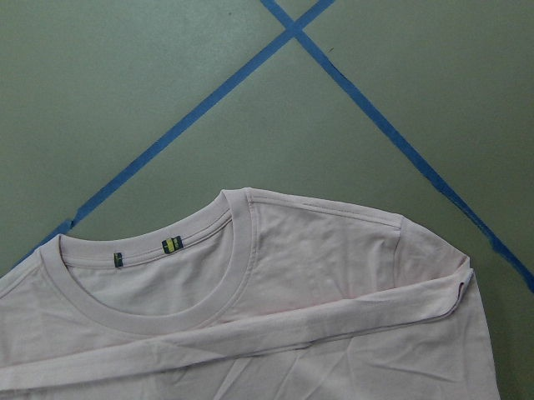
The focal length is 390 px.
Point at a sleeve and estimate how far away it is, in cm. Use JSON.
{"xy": [425, 257], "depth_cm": 31.9}
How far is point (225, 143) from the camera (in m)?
0.343
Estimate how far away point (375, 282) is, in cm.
32.3
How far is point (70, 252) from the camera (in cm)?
34.0
